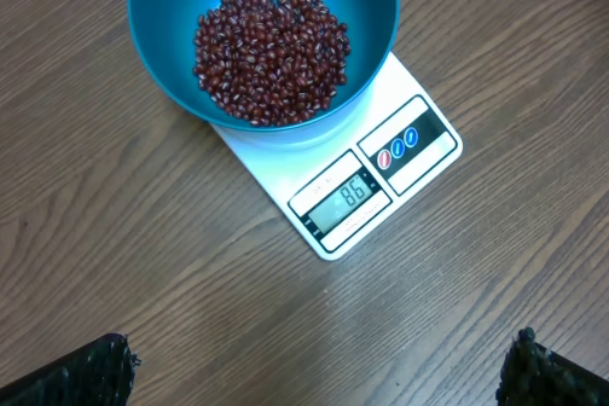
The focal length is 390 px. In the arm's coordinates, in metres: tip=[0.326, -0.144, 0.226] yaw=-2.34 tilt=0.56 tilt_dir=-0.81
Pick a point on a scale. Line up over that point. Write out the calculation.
Scale: pixel (425, 133)
Spot straight below the gripper: (316, 289)
Error right in the picture: about 0.088 m
Error up in the picture: about 0.127 m
Picture right, in the arm's axes = (cos(yaw), sin(yaw)) = (cos(-2.34), sin(-2.34)) = (-0.696, -0.718)
Picture up, in the arm's axes = (-sin(yaw), cos(yaw)) = (0.718, -0.696)
Move = error right * picture right + error up * picture up = 0.088 * (-0.696, -0.718) + 0.127 * (0.718, -0.696) = (0.030, -0.152) m
Goal = tip + move = (0.326, -0.144) + (0.030, -0.152) = (0.356, -0.296) m
Length of the move = sqrt(0.030^2 + (-0.152)^2) = 0.155 m
Already lined up (within 0.02 m)? 0.155 >= 0.02, so no
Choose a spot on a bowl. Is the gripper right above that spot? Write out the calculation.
Bowl: pixel (377, 54)
Spot straight below the gripper: (316, 289)
Error right in the picture: about 0.039 m
Error up in the picture: about 0.158 m
Picture right, in the arm's axes = (cos(yaw), sin(yaw)) = (cos(-2.34), sin(-2.34)) = (-0.696, -0.718)
Picture up, in the arm's axes = (-sin(yaw), cos(yaw)) = (0.718, -0.696)
Move = error right * picture right + error up * picture up = 0.039 * (-0.696, -0.718) + 0.158 * (0.718, -0.696) = (0.086, -0.138) m
Goal = tip + move = (0.326, -0.144) + (0.086, -0.138) = (0.412, -0.282) m
Length of the move = sqrt(0.086^2 + (-0.138)^2) = 0.163 m
Lined up (within 0.02 m)? 0.163 >= 0.02, so no
